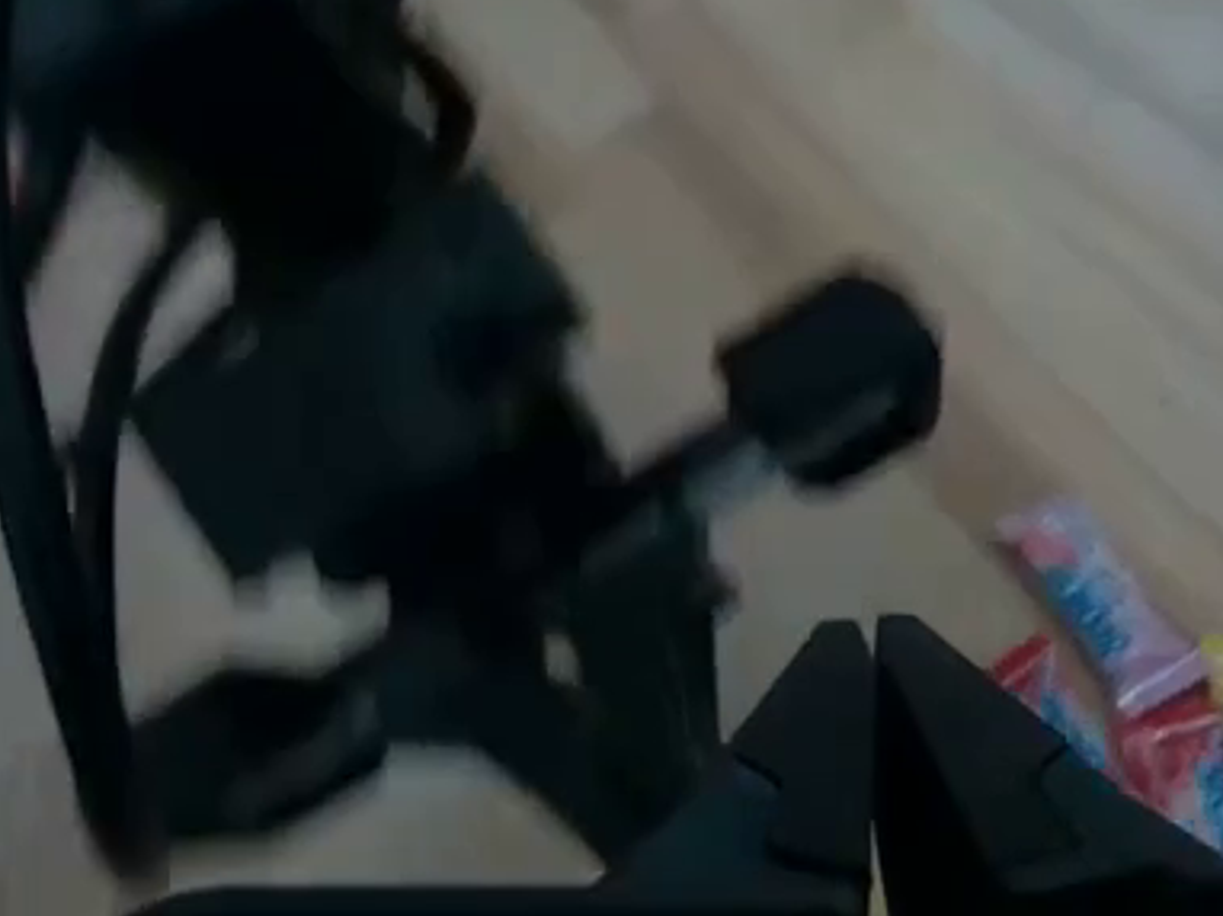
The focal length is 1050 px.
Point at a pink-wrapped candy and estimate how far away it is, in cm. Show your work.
Location: (1150, 661)
Edges: (1041, 508), (1170, 695)
Span in the image = √((1170 − 1041)² + (695 − 508)²) = 227 px
True span ≈ 5.8 cm
Depth = focal length × true span / span in the image = 1050 × 5.8 / 227 = 26.8 cm
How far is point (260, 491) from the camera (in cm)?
15.1
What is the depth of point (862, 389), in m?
0.192
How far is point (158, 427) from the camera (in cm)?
15.1
